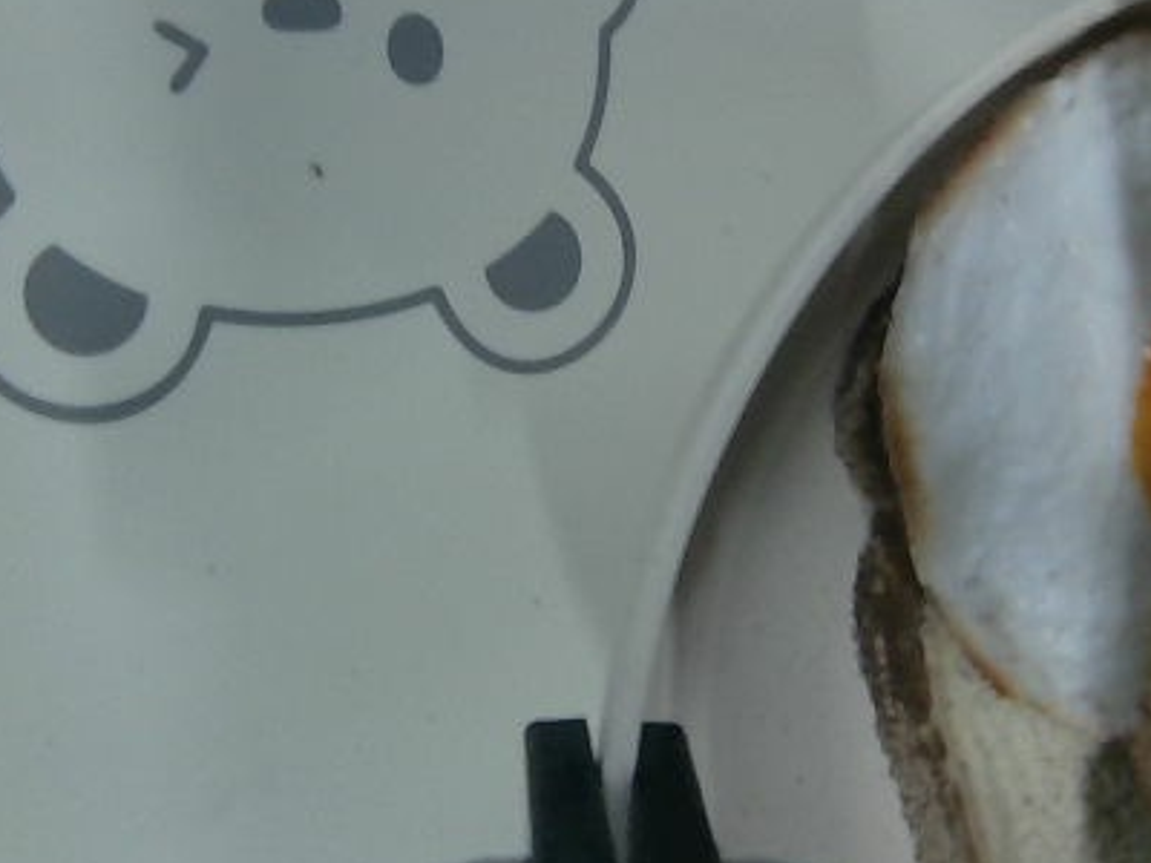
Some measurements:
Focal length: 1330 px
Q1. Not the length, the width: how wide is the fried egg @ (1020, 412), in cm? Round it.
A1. ~3 centimetres

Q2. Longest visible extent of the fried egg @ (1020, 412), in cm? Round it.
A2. ~8 centimetres

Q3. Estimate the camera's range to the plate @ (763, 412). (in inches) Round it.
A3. ~7 inches

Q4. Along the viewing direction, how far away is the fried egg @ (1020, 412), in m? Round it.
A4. ~0.17 metres

